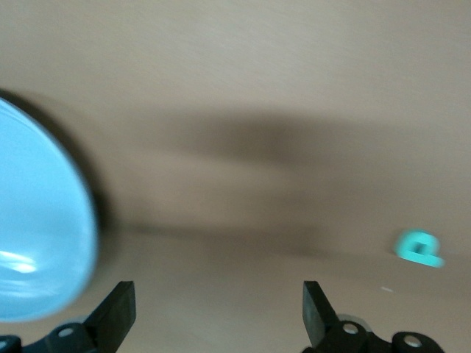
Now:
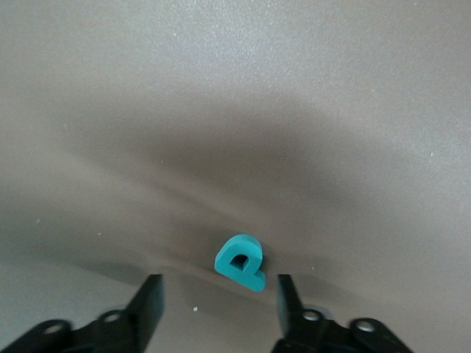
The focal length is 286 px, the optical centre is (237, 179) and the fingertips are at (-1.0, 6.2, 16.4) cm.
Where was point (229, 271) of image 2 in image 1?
[412, 256]
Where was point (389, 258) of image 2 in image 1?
out of view
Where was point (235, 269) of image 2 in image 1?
[417, 254]
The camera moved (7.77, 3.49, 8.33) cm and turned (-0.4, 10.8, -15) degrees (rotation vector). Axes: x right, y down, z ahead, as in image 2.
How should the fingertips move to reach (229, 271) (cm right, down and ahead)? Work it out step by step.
Match in image 1: (412, 256)
Lens distortion: small
Corrected for the turn = (412, 256) rotated by (0.4, -10.8, 15) degrees = (323, 280)
Shift in x = 323 - 229 = 94 px
Pixels from centre = 323 - 237 = 86 px
Depth = (focal length · move right - pixels from centre · move ahead) / shift = (286 · 7.77 - 86 · 8.33) / 94 = (2222.22 - 716.38) / 94 = 1505.84 / 94 = 16.0 cm
Right of the camera = (x - centre x) · depth / focal length = (229 - 237) · 16.0 / 286 = -0.4 cm
Down from the camera = (y - centre y) · depth / focal length = (271 - 179) · 16.0 / 286 = 5.1 cm
Offset = (right, down, depth) - fingertips = (-0.4, 5.1, 16.0) - (-1.0, 6.2, 16.4) = (0.6, -1.1, -0.4) cm
Would the fingertips close on that exact spot? maybe
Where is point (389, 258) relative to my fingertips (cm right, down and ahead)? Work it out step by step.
Match in image 1: out of view, so can't triangulate
Depth ≈ 16.3 cm
Right of the camera = (x - centre x) · depth / focal length = (389 - 237) · 16.3 / 286 = 8.7 cm
Down from the camera = (y - centre y) · depth / focal length = (258 - 179) · 16.3 / 286 = 4.5 cm
Offset = (right, down, depth) - fingertips = (8.7, 4.5, 16.3) - (-1.0, 6.2, 16.4) = (9.7, -1.7, -0.1) cm
Would the fingertips close on that exact spot? no
